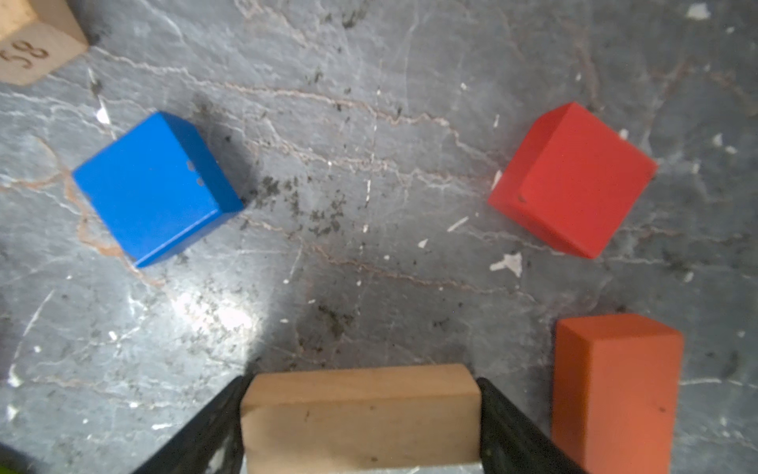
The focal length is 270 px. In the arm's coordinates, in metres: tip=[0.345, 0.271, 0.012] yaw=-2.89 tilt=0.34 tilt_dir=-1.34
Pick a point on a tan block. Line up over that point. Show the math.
Tan block: at (393, 417)
Where the gripper would land: (359, 389)
Gap right in the picture ≈ 0.010 m
Gap up in the picture ≈ 0.002 m
Picture right, in the arm's axes = (cos(yaw), sin(yaw)) = (cos(-2.89), sin(-2.89)) = (-0.969, -0.249)
Picture up, in the arm's axes = (-sin(yaw), cos(yaw)) = (0.249, -0.969)
Move = gap right · picture right + gap up · picture up = 0.010 · (-0.969, -0.249) + 0.002 · (0.249, -0.969) = (-0.009, -0.004) m
Goal = tip + move = (0.345, 0.271) + (-0.009, -0.004) = (0.336, 0.267) m
Length of the move = √((-0.009)² + (-0.004)²) = 0.010 m
Lined up before moving (within 0.02 m)? 0.010 < 0.02, so yes
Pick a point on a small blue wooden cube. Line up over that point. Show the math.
Small blue wooden cube: at (159, 191)
Where the gripper would land: (359, 389)
Gap right in the picture ≈ -0.054 m
Gap up in the picture ≈ 0.064 m
Picture right, in the arm's axes = (cos(yaw), sin(yaw)) = (cos(-2.89), sin(-2.89)) = (-0.969, -0.249)
Picture up, in the arm's axes = (-sin(yaw), cos(yaw)) = (0.249, -0.969)
Move = gap right · picture right + gap up · picture up = -0.054 · (-0.969, -0.249) + 0.064 · (0.249, -0.969) = (0.068, -0.049) m
Goal = tip + move = (0.345, 0.271) + (0.068, -0.049) = (0.413, 0.222) m
Length of the move = √(0.068² + (-0.049)²) = 0.084 m
Lined up before moving (within 0.02 m)? 0.084 ≥ 0.02, so no
